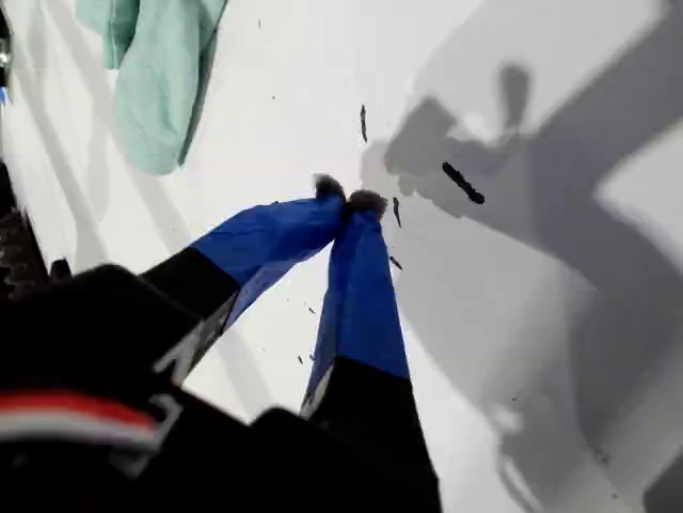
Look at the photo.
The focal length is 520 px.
depth from camera for point (384,19)
=> 16.0 centimeters.
depth from camera for point (509,333)
=> 16.1 centimeters.
depth from camera for point (488,314)
=> 16.4 centimeters.
depth from camera for point (238,124)
=> 24.1 centimeters.
depth from camera for point (638,25)
=> 11.2 centimeters.
